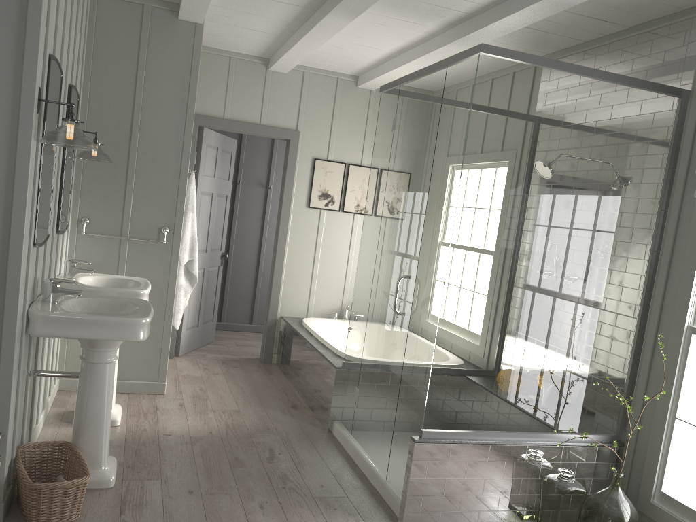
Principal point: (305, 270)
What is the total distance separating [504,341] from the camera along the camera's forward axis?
9.93 feet

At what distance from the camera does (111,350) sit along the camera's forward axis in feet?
9.71

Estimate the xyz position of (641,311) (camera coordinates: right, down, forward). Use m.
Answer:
(1.79, 0.22, 3.21)

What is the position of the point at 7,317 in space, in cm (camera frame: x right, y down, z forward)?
(-123, 19, 248)

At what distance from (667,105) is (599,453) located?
186cm

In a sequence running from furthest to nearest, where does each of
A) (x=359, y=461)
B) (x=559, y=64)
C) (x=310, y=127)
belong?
(x=310, y=127)
(x=359, y=461)
(x=559, y=64)

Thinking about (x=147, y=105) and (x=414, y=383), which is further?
(x=147, y=105)

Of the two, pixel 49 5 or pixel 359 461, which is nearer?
pixel 49 5

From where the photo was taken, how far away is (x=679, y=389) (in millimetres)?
2977

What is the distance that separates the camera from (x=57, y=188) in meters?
3.29

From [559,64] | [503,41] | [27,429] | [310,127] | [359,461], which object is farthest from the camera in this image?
[310,127]

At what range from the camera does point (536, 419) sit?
10.3ft

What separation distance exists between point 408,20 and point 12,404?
10.4 ft

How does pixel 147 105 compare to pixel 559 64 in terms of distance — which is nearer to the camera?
pixel 559 64

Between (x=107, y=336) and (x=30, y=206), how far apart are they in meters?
0.66

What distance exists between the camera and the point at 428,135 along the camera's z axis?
3.21 metres

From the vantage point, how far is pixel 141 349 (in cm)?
440

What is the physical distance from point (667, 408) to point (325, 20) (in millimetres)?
2926

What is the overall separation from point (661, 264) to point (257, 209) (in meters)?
4.47

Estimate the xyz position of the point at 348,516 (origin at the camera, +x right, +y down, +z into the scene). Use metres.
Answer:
(0.21, 1.24, 3.02)

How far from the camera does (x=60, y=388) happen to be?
14.0 feet

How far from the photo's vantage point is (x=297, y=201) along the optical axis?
5608 millimetres

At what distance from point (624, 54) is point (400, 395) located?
2.39m
